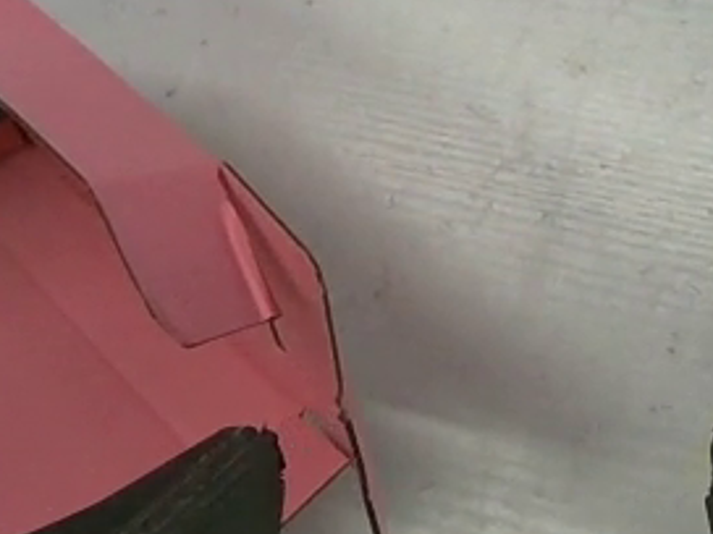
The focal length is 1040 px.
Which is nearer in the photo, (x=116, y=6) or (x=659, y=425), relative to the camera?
(x=659, y=425)

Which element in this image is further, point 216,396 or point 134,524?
point 216,396

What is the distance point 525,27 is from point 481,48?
0.01m

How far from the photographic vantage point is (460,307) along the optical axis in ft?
0.91

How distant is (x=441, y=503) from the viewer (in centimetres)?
27.2

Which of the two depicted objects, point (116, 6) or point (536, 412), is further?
point (116, 6)

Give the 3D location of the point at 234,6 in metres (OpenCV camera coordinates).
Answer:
(-0.035, -0.077, 0.311)

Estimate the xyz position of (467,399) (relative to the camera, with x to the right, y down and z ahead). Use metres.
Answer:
(0.030, 0.035, 0.272)

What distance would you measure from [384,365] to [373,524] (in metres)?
0.04

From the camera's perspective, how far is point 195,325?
0.553 feet

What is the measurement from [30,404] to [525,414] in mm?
120

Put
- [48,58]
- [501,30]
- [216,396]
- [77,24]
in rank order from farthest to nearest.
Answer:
1. [77,24]
2. [501,30]
3. [216,396]
4. [48,58]

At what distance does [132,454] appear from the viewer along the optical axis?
0.796ft

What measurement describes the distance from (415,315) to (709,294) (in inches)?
3.08

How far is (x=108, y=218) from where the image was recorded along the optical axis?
16.7 cm

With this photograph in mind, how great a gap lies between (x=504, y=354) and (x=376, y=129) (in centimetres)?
7.3

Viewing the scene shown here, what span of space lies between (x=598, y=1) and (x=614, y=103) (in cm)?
2.8

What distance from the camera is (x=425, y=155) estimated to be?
0.931 ft

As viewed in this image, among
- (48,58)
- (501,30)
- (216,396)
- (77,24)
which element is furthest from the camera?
(77,24)

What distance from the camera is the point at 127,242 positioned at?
167 mm

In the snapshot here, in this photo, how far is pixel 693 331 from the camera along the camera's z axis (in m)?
0.25

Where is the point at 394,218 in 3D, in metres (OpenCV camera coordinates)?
(0.011, -0.013, 0.285)

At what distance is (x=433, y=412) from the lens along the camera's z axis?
10.85 inches
